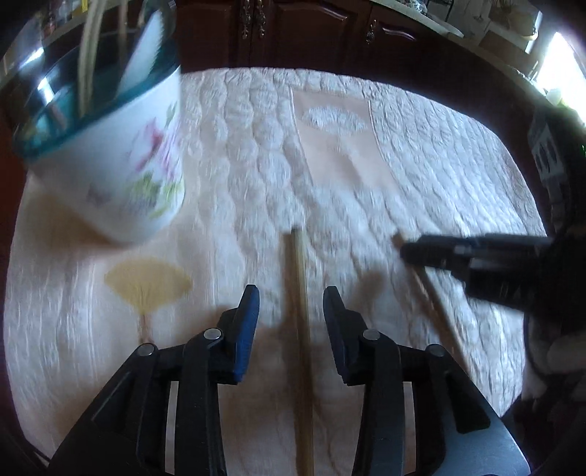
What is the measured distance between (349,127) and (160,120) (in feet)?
0.68

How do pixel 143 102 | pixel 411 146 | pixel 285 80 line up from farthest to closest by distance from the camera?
pixel 411 146 > pixel 285 80 > pixel 143 102

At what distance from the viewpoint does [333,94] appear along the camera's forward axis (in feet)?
0.74

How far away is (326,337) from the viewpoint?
0.437 feet

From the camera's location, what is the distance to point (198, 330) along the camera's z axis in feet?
0.41

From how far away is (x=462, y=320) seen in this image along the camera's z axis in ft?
0.48

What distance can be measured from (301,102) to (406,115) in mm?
149

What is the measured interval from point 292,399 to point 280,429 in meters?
0.02

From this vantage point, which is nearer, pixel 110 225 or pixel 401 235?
pixel 110 225

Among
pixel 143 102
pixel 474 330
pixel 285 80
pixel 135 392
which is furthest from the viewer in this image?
pixel 285 80

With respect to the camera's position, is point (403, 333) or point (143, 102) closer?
point (143, 102)

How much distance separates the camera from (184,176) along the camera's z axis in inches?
7.23

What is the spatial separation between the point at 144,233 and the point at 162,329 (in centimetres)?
7.4

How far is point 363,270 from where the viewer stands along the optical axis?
0.526ft

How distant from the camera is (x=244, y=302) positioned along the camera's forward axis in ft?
0.35

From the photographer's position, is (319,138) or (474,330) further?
(319,138)

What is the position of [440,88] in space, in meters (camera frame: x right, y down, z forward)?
(0.666, -0.668, 0.660)

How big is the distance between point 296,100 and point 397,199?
153 mm

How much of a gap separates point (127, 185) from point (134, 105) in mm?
48

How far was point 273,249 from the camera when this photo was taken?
0.16m

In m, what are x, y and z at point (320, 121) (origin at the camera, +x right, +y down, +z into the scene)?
(0.034, -0.131, 0.226)

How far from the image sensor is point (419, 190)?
215 millimetres

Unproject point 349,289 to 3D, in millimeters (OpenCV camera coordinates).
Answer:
(42, 35, 152)
